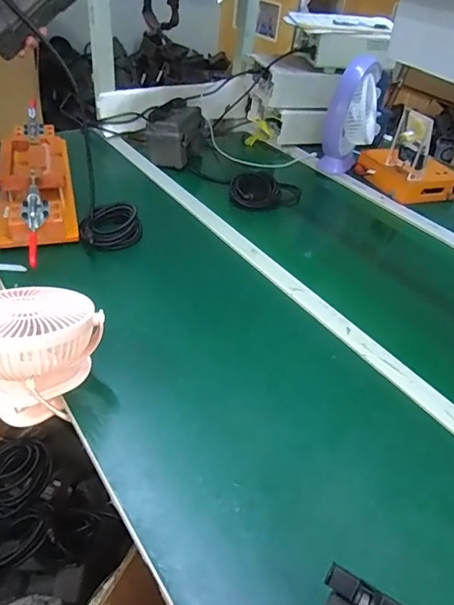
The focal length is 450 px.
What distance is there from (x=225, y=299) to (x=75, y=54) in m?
1.858

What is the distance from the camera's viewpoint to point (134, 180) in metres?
1.163

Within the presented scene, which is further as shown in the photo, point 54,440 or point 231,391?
point 54,440

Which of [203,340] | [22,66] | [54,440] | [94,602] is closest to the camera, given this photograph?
[94,602]

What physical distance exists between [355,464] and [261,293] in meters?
0.308

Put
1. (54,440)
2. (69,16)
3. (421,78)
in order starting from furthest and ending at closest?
(421,78) → (69,16) → (54,440)

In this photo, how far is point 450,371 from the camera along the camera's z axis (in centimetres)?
113.5

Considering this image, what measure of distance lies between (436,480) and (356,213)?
2.700ft

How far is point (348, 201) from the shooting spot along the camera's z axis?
1204mm

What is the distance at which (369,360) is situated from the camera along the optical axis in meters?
0.665

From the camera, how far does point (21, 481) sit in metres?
0.785

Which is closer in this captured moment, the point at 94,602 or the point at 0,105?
the point at 94,602

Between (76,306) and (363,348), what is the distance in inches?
16.39

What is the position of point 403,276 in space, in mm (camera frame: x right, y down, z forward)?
(470, -68, 1196)

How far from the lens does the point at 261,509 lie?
19.25 inches

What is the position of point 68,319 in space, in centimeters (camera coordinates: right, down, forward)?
(-17.7, 1.9, 50.1)

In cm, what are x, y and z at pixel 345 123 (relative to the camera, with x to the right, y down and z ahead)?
(28.9, -43.6, 109.2)

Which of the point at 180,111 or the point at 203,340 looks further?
the point at 180,111

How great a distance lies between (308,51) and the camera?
118.3 cm

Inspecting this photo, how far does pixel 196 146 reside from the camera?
115.1cm

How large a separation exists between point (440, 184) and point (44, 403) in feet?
3.296

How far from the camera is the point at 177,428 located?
1.841 ft

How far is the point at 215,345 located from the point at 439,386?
777 millimetres
